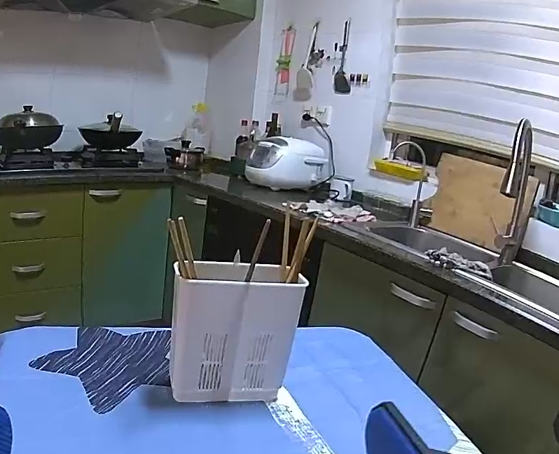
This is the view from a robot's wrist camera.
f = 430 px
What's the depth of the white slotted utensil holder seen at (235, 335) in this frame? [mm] The distance from the camera to the white slotted utensil holder seen at (235, 335) is 461 millimetres.
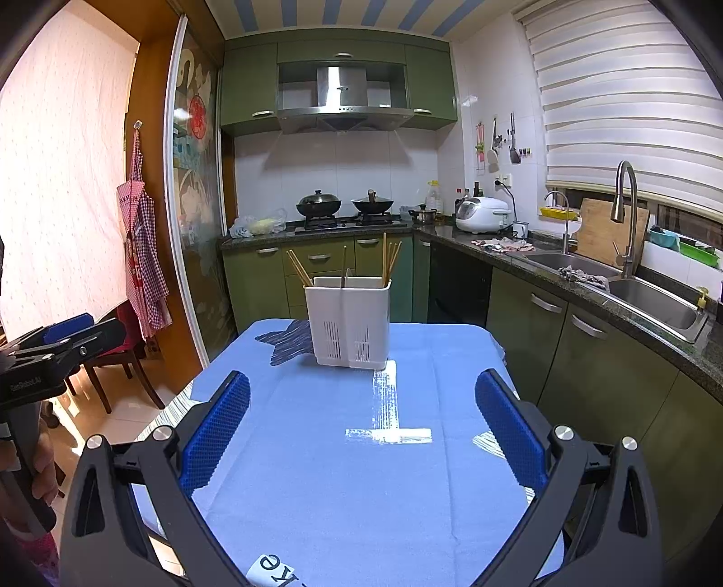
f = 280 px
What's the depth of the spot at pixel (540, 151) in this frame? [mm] The distance from the camera to the spot at pixel (540, 151) is 1177 millimetres.
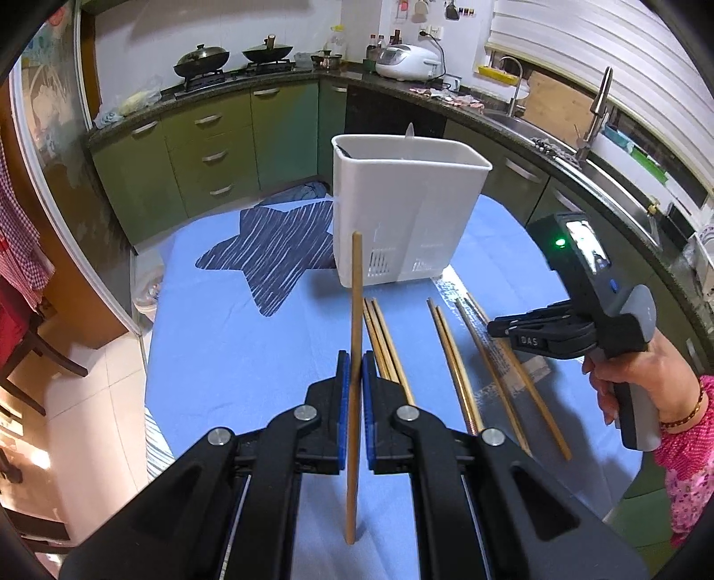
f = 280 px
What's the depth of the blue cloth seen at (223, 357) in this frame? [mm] The distance from the camera to the blue cloth seen at (223, 357) is 249 millimetres.
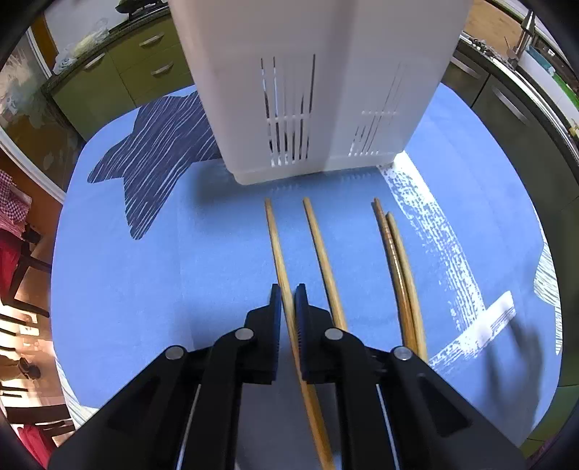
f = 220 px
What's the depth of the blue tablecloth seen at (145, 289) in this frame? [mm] The distance from the camera to the blue tablecloth seen at (145, 289) is 131 millimetres.
